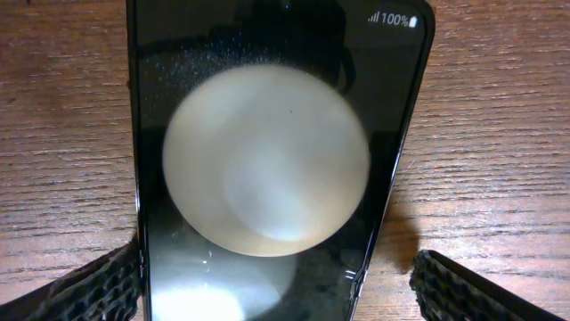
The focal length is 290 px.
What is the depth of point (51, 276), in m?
0.099
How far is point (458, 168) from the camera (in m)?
0.089
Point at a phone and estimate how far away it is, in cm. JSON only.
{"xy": [354, 41], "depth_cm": 7.4}
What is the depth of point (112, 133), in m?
0.083
